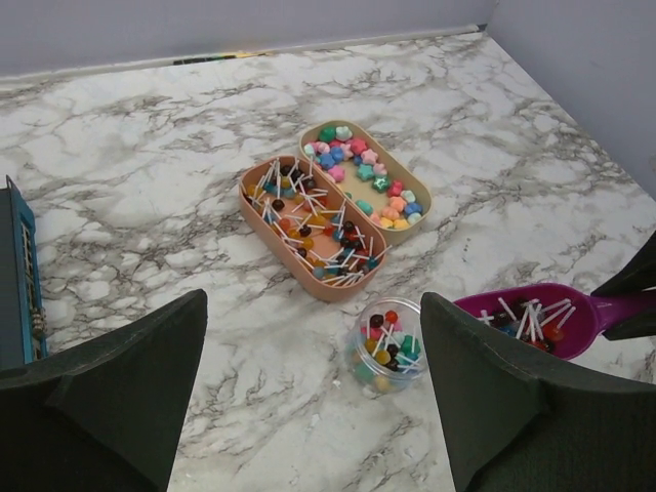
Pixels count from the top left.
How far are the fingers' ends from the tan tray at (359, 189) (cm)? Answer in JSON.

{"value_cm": 40.6}

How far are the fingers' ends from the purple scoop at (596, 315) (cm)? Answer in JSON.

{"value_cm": 23.1}

